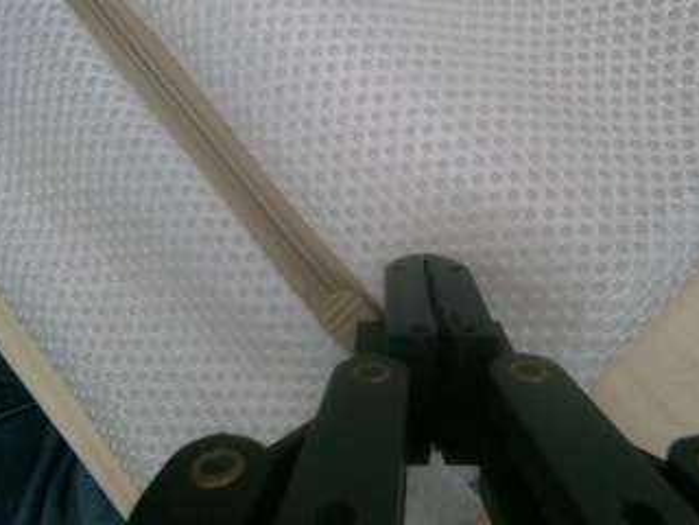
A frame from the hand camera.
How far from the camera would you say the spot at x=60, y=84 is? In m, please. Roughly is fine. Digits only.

0.14

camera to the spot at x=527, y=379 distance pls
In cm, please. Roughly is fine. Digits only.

6

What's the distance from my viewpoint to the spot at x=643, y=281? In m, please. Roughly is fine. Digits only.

0.11

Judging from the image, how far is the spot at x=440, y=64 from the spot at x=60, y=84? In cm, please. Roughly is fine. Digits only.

10

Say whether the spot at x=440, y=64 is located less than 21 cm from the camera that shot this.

yes

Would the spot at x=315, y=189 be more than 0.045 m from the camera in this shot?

yes

